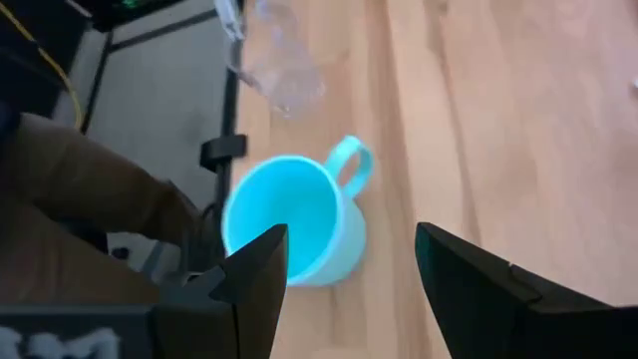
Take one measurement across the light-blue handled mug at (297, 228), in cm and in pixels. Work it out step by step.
Real size: about 8.3 cm
Opposite edges: (297, 156), (297, 285)
Size in pixels = 285 - 156 = 129 px
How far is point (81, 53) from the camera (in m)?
2.13
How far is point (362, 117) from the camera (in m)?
0.31
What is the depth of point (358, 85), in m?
0.32
